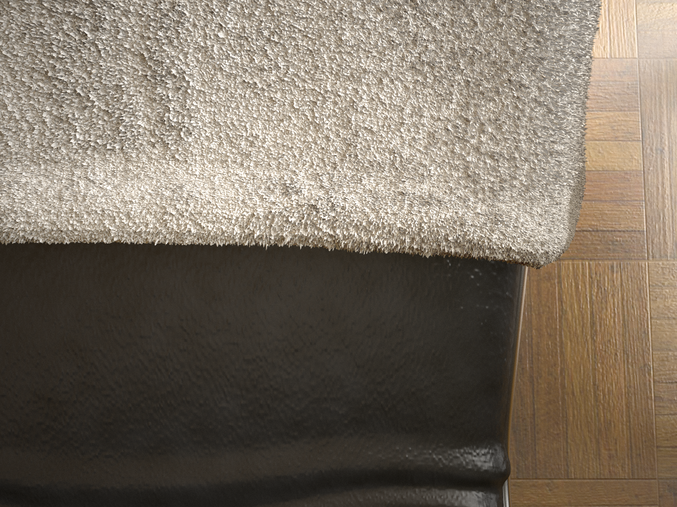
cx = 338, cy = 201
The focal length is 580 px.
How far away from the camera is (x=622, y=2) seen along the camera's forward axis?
0.75 m

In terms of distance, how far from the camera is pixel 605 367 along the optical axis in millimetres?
714

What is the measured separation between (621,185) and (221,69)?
0.61 meters

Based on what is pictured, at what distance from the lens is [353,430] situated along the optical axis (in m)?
0.38

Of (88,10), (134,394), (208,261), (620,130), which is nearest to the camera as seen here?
(88,10)

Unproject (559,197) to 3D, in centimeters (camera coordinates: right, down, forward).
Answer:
(12, 0, 32)

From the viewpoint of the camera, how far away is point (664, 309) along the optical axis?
0.72 meters

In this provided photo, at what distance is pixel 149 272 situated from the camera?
35 cm

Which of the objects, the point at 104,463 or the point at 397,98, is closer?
the point at 397,98

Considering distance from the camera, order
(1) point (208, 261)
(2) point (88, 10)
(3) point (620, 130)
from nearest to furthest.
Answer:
(2) point (88, 10) < (1) point (208, 261) < (3) point (620, 130)

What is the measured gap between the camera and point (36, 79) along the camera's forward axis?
0.29 metres

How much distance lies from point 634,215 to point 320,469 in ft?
1.77

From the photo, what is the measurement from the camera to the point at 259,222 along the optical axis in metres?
0.31

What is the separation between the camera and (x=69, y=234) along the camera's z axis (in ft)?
1.02

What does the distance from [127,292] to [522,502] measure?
58 cm

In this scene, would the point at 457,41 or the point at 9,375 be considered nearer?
the point at 457,41

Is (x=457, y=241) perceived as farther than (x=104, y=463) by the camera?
No

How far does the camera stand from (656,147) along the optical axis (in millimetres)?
738

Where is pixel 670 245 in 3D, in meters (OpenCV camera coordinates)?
(0.41, 0.06, 0.73)

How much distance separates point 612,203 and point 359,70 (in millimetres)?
555

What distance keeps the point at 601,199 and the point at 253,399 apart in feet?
1.78

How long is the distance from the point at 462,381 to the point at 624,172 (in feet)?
1.59

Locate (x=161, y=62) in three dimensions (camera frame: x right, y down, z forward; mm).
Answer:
(-88, -69, 289)
